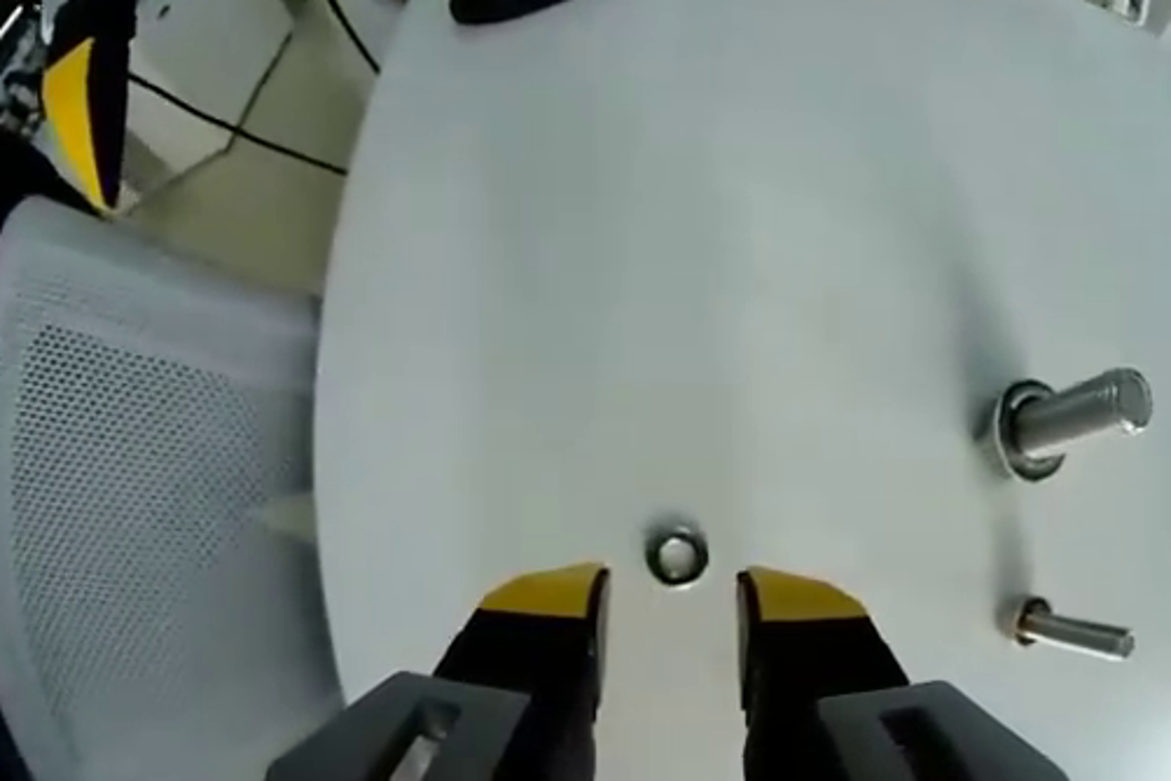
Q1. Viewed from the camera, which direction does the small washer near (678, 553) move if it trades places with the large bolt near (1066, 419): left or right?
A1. Right

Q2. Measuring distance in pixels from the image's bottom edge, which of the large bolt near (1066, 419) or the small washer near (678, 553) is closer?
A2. The small washer

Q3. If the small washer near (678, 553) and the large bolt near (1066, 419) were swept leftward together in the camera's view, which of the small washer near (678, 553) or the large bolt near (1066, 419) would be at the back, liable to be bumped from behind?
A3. The large bolt

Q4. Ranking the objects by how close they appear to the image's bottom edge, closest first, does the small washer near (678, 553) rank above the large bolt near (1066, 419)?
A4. Yes

